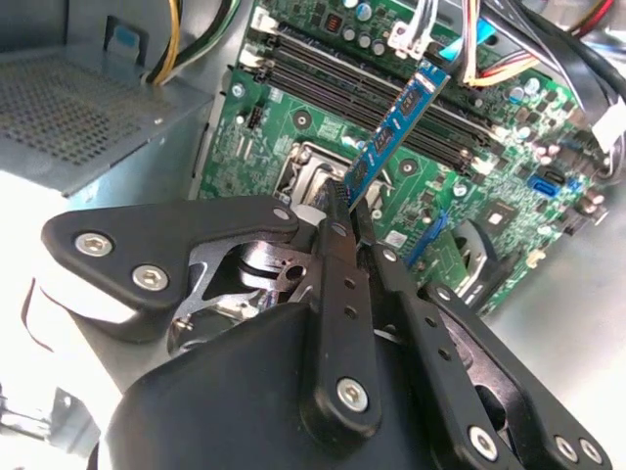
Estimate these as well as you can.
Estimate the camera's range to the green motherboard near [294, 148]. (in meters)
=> 0.253 m
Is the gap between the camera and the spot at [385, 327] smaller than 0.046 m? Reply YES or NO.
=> NO
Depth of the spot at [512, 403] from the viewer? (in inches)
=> 3.7 in
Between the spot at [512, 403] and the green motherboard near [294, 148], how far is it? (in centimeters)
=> 19.6 cm
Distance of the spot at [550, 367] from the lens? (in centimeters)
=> 24.6 cm
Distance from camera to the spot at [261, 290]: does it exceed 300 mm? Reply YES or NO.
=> NO
